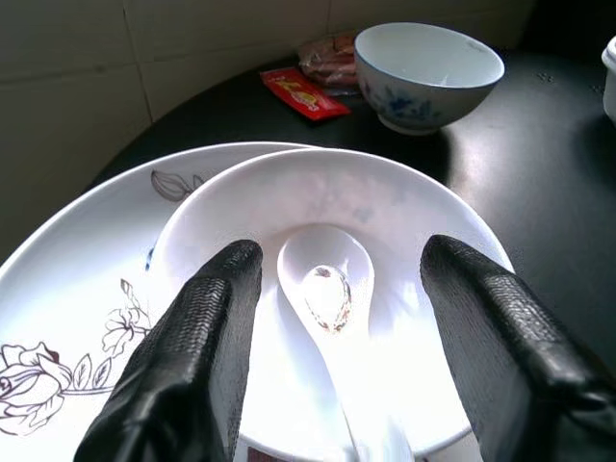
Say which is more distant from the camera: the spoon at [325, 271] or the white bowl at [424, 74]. white bowl
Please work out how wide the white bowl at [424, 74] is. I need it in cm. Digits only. 9.9
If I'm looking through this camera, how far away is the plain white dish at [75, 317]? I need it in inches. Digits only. 6.4
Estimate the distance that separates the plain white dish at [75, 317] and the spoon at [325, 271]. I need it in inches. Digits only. 4.3
